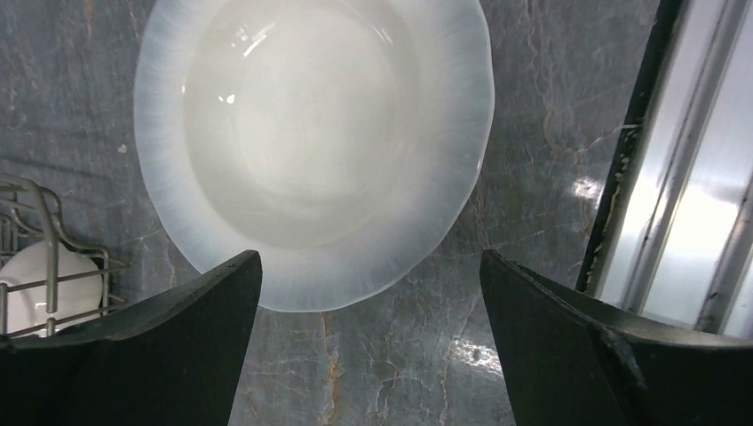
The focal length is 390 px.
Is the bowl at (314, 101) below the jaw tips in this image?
no
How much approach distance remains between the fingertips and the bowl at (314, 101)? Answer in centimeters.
10.6 cm
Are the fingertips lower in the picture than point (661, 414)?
no
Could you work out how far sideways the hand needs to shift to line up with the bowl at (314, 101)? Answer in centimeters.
3.3 cm to the left
